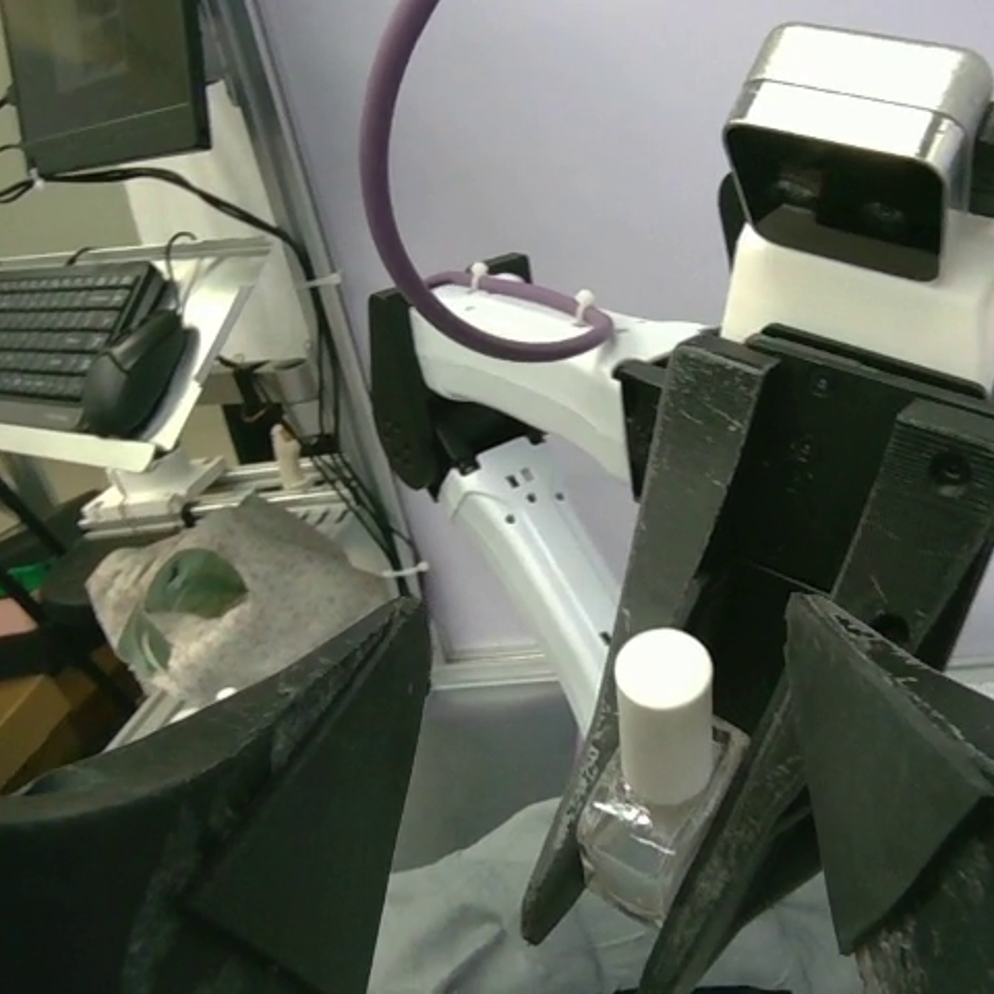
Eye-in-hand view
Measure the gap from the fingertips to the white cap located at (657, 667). Around 13 millimeters to the white cap located at (657, 667).
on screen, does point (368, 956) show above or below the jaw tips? In the camera image, point (368, 956) is below the jaw tips.
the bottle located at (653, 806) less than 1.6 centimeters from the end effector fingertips No
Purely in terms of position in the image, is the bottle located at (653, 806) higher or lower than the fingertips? The bottle located at (653, 806) is lower in the image.
